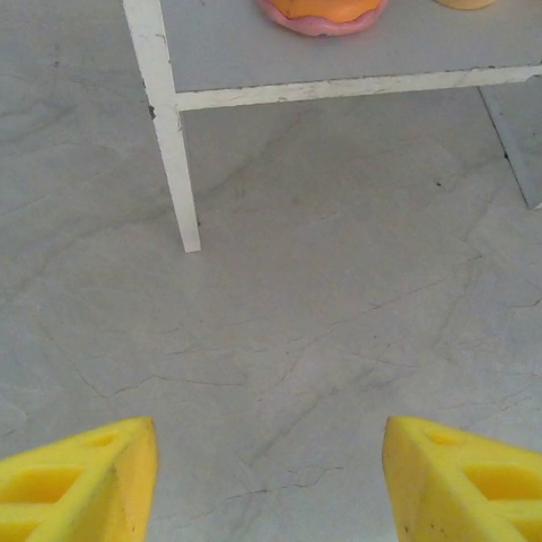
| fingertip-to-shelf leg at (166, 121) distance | 0.147 metres |
